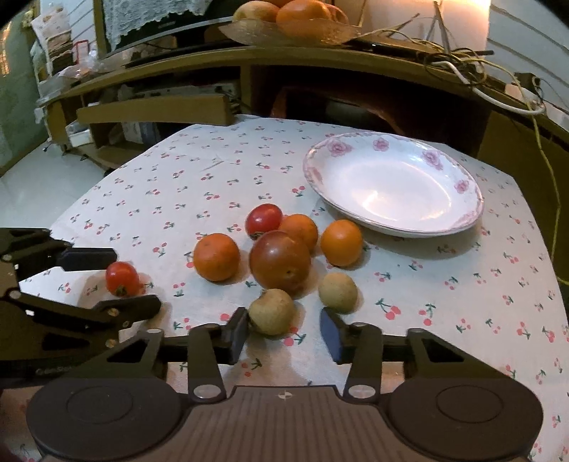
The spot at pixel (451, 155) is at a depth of 30.5 cm.
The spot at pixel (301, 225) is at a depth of 19.2 cm.
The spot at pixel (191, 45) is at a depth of 60.7 cm.
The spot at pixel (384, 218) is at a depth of 22.3 cm.
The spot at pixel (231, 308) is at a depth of 17.3 cm.
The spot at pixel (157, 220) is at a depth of 23.8 cm.
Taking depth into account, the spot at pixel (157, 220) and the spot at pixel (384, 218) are 21.6 cm apart.
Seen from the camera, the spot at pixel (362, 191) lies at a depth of 25.1 cm.
